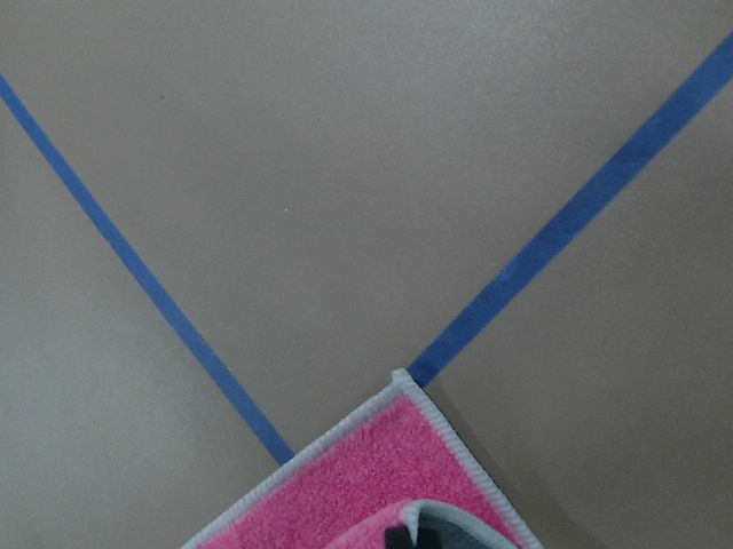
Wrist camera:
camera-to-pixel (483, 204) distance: 19.9 cm
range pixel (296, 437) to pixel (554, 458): 10.9 cm
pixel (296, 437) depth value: 23.5 cm
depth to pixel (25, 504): 31.6 cm
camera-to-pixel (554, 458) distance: 18.9 cm
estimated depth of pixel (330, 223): 22.8 cm
